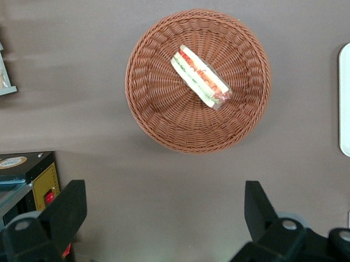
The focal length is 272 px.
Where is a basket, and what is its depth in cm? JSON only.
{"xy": [151, 108], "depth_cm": 59.2}
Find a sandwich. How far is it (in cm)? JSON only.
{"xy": [200, 77], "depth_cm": 49.8}
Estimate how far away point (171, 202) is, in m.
0.66
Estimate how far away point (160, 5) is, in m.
0.57
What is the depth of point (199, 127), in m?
0.61
